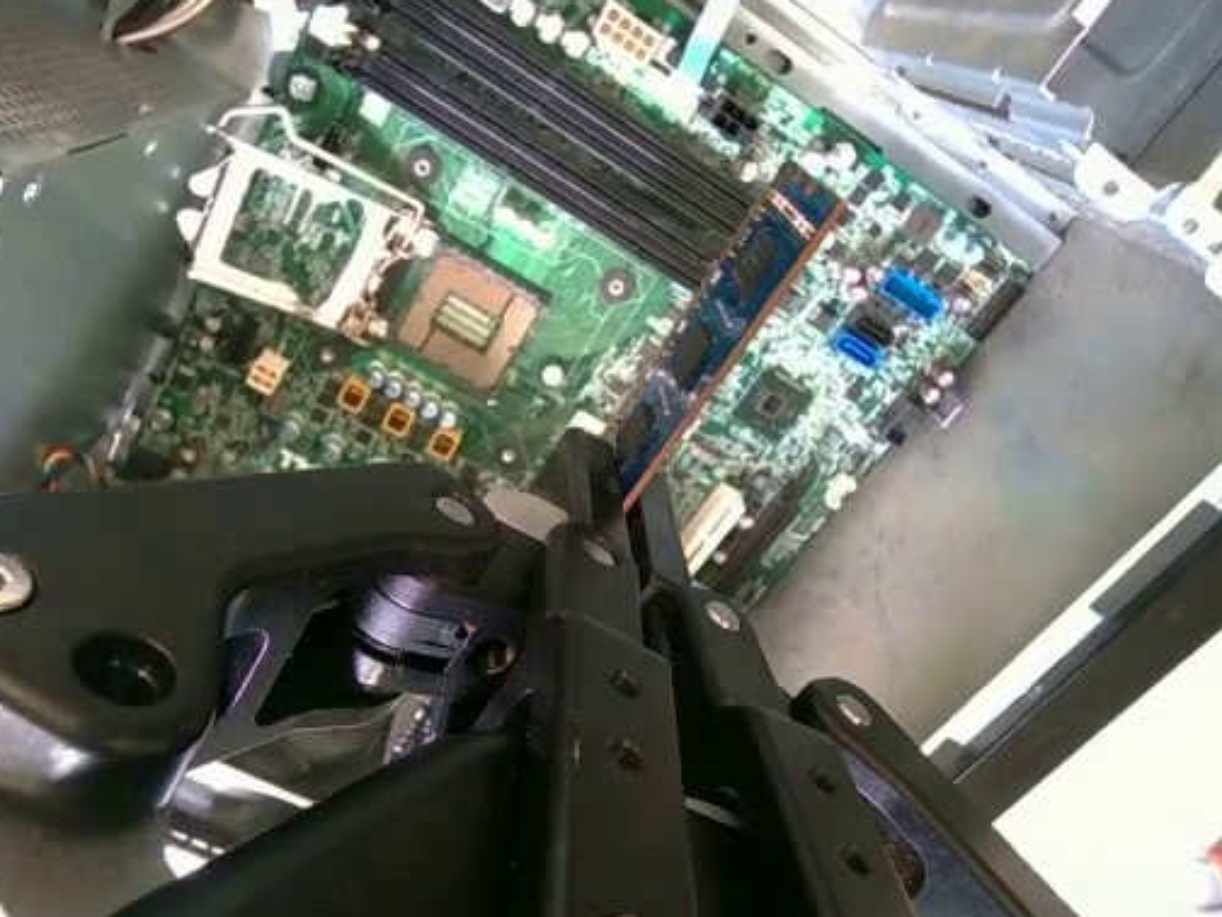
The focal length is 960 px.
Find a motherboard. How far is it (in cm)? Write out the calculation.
Position in the image: (481, 221)
Edges: (194, 181), (981, 339)
Apparent span = √((981 − 194)² + (339 − 181)²) = 803 px
Physical span ≈ 26.5 cm
Distance from the camera = focal length × physical span / apparent span = 960 × 26.5 / 803 = 31.7 cm
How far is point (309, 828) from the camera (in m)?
0.07
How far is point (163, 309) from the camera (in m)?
0.34
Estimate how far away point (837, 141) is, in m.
0.31
